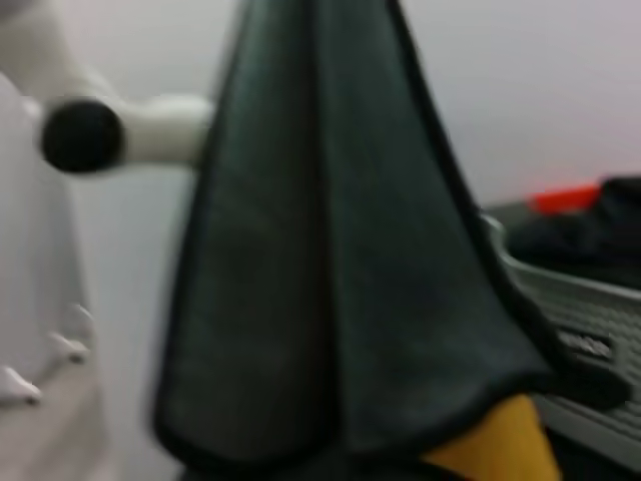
Input: What depth does the camera see the spot at pixel (87, 214) at? A rough figure will do. Say it as you would aloud.
Output: seven hundred seventy-one millimetres
Input: What's the camera depth reading for the spot at pixel (536, 141)? A rough figure will do. Say it as you would aloud.
Output: six hundred eighty-eight millimetres
Input: Not the pixel distance, the real one: how far is the spot at pixel (536, 141) from the spot at pixel (87, 50)? A rough figure will do. Say it as you would aloud.
Output: five hundred twenty-three millimetres
Input: What depth does the camera see the spot at pixel (87, 50) at? A rough figure will do. Say it as you would aloud.
Output: seven hundred four millimetres
